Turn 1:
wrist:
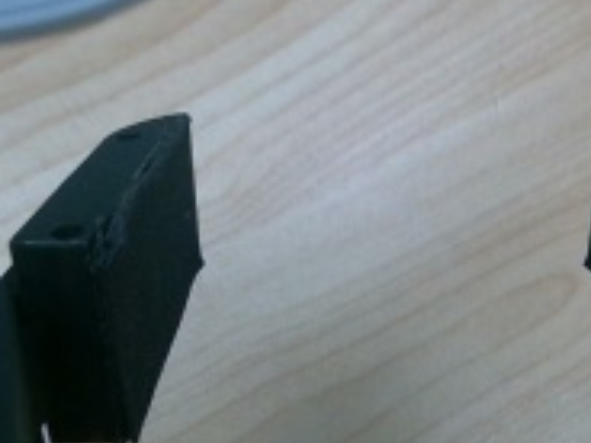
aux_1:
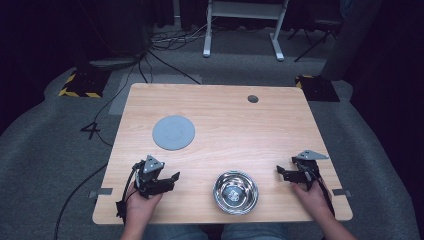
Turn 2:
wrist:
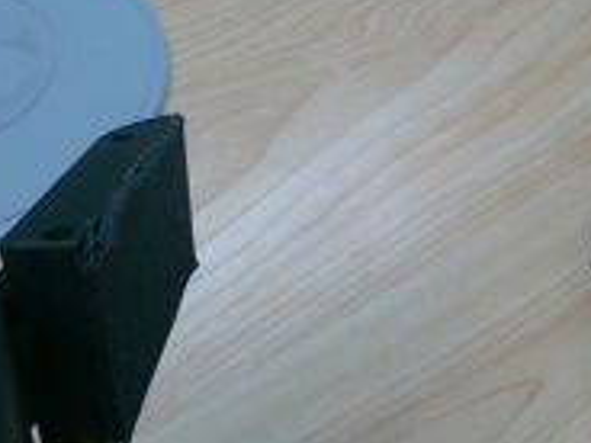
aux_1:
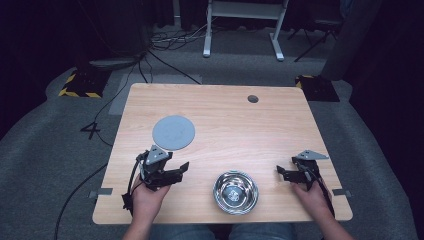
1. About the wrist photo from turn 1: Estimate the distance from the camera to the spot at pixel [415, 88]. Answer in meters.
0.178
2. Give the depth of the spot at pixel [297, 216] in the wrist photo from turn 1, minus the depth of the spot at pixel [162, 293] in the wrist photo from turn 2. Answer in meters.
0.064
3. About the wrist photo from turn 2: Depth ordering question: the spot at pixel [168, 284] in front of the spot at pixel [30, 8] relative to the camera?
Yep
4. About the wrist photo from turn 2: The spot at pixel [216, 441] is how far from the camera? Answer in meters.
0.192
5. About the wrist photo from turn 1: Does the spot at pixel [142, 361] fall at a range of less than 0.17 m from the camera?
Yep
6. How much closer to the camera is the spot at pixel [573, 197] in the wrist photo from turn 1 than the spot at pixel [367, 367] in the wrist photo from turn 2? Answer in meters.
0.042
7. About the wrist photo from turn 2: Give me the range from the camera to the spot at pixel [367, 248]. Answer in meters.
0.229
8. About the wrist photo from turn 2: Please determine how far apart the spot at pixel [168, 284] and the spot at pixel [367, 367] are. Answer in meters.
0.120
